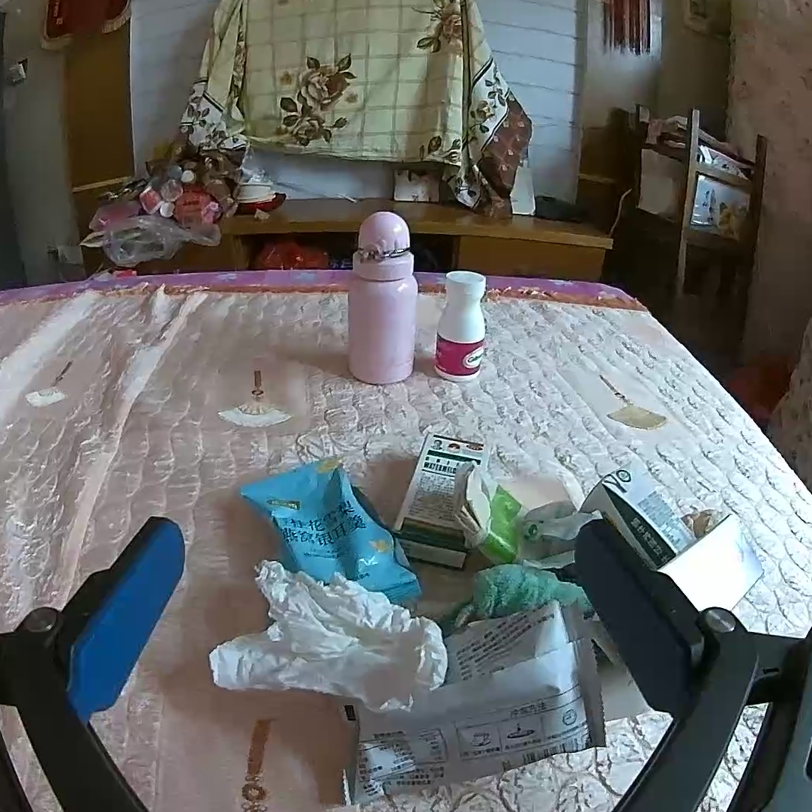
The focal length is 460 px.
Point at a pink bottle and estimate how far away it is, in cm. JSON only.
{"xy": [381, 304], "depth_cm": 42.5}
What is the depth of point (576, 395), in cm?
46.1
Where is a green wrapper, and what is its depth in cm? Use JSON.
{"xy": [498, 519], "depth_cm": 26.1}
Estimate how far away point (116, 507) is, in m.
0.312
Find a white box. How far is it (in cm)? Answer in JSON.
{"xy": [650, 519], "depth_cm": 22.6}
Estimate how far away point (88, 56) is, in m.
1.230
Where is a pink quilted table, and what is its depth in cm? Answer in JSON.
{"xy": [91, 402], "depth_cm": 43.2}
